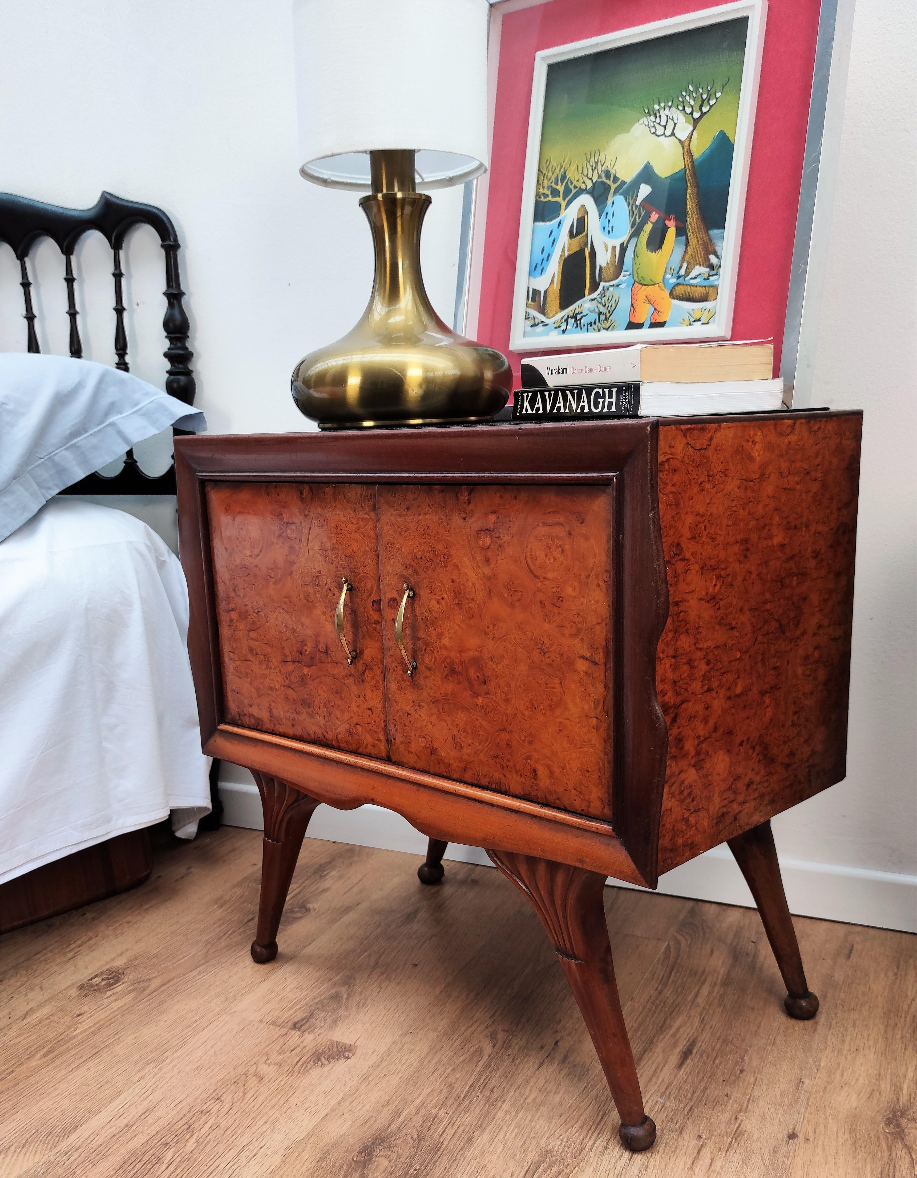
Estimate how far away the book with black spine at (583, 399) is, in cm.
85.4
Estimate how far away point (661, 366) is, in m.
0.891
